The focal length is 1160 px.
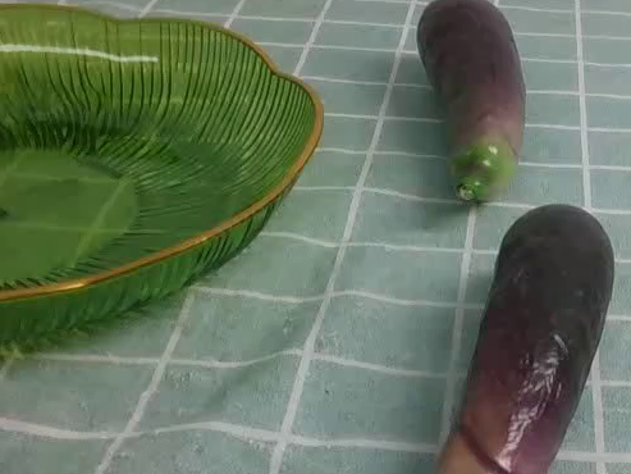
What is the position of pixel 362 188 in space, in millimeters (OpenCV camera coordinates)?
(20, -20, 500)

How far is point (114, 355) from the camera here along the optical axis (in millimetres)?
399

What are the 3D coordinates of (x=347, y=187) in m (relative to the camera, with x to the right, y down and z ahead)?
(0.014, -0.021, 0.500)

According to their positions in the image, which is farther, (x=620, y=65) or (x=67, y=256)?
(x=620, y=65)

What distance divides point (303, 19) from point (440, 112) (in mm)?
148

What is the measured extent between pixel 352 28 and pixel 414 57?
5.2 centimetres

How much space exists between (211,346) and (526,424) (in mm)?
127

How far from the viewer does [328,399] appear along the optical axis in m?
0.372

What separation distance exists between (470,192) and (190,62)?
153mm

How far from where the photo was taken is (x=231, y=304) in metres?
0.424

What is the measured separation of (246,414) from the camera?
36.4 cm

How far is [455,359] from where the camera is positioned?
1.281ft

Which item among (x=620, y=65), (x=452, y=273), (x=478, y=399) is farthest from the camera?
(x=620, y=65)

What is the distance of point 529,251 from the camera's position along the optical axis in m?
0.371

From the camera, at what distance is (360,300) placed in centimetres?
42.0

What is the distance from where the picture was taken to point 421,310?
1.361 ft

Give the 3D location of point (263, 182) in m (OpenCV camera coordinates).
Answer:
(-0.021, -0.022, 0.484)

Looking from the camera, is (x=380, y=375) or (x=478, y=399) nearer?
(x=478, y=399)

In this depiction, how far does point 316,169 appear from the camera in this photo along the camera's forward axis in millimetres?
516

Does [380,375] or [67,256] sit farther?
[67,256]

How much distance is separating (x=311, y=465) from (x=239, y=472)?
0.81 inches

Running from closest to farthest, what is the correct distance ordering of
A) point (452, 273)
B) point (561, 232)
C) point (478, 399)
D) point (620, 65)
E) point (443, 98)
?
point (478, 399)
point (561, 232)
point (452, 273)
point (443, 98)
point (620, 65)

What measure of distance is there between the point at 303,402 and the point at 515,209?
0.154 metres
